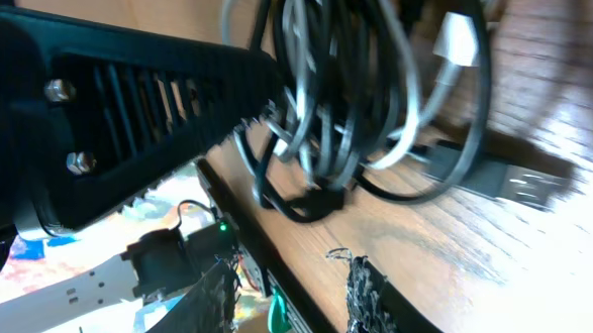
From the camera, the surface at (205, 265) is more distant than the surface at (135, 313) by 7cm.
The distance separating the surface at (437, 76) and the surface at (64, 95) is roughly 12cm.
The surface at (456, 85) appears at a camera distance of 12cm.
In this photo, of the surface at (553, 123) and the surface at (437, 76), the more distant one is the surface at (437, 76).
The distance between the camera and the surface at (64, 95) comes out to 9cm.
